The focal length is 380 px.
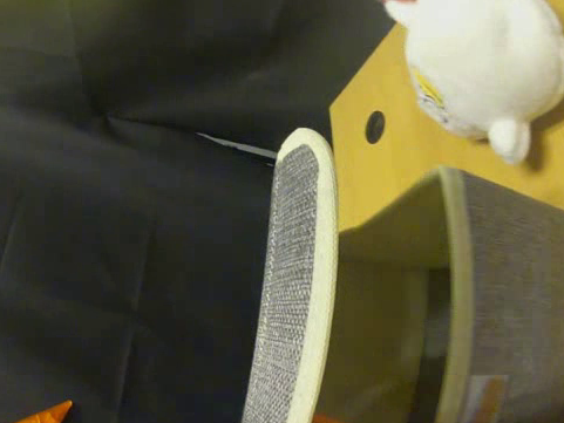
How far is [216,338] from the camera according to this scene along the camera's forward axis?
35.91 inches

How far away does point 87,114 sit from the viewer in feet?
3.256

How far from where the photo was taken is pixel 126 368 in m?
0.821

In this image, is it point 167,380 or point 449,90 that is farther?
point 167,380

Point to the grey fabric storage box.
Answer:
(527,304)

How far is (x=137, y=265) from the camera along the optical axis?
918 mm

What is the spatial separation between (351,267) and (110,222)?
78.8 cm

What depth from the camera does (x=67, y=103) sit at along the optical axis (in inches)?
37.02

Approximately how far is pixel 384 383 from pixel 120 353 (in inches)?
29.47

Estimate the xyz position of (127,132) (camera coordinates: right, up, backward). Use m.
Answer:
(-0.426, 0.267, -1.014)

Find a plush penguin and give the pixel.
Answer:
(462, 35)

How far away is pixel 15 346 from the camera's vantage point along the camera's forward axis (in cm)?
74.7

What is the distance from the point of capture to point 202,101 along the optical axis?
2.925 feet

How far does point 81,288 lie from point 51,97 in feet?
2.086

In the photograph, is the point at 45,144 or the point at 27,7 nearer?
the point at 27,7

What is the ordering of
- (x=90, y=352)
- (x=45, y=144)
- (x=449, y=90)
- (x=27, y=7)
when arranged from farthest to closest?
(x=45, y=144)
(x=90, y=352)
(x=27, y=7)
(x=449, y=90)

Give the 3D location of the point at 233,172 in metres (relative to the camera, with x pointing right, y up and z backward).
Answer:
(-0.129, 0.123, -1.051)

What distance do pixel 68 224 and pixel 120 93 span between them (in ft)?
1.398

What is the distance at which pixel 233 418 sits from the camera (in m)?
0.853
